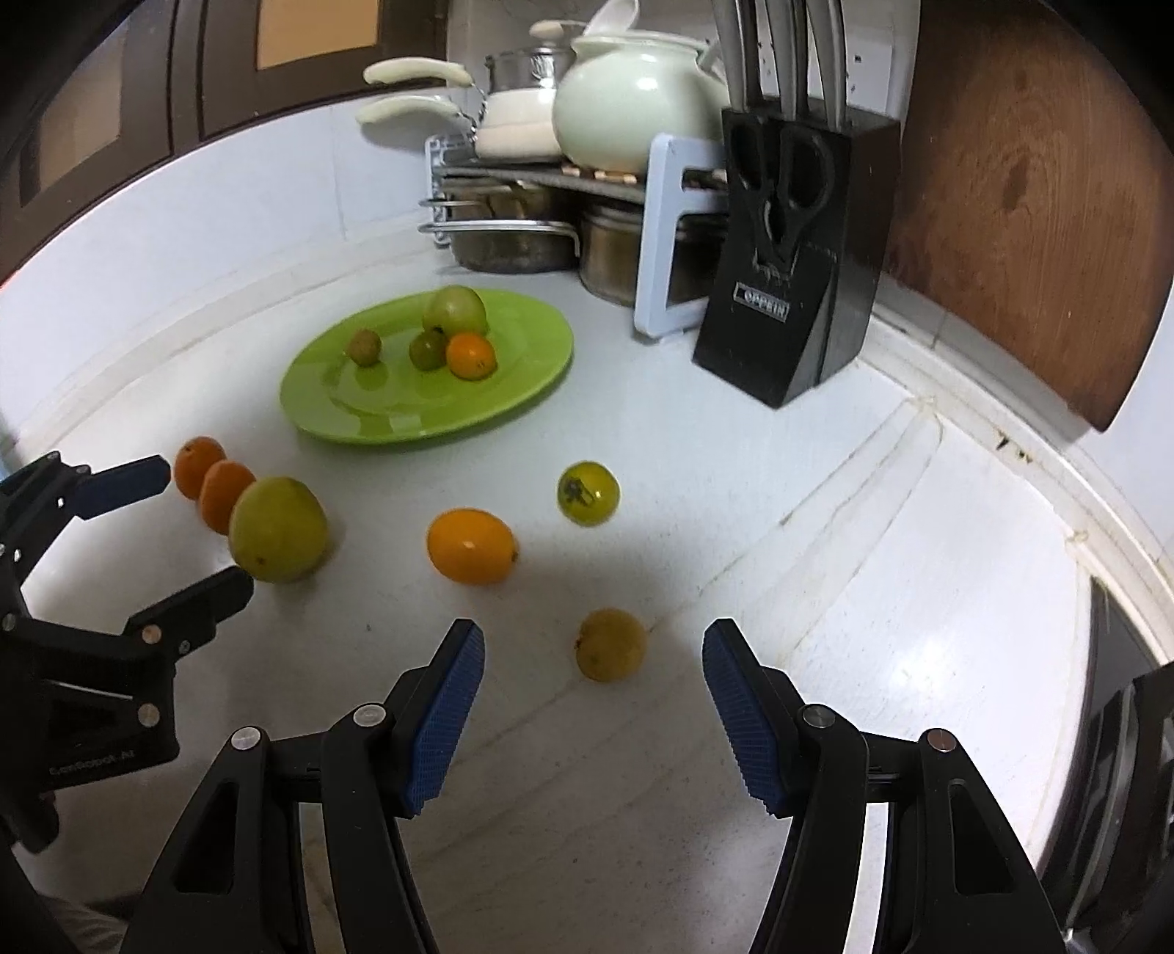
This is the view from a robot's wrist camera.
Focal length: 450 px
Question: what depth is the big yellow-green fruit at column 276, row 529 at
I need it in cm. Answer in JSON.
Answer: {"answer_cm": 15.8}

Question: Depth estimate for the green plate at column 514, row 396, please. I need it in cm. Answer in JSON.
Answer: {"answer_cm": 25.5}

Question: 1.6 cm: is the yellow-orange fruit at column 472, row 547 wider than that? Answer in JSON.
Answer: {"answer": true}

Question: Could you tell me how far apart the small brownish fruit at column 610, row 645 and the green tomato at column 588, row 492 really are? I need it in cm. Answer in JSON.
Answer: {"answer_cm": 7.3}

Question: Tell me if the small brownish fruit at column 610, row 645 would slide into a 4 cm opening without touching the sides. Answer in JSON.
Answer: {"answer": true}

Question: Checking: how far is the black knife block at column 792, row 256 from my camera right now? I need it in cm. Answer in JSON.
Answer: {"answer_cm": 23.4}

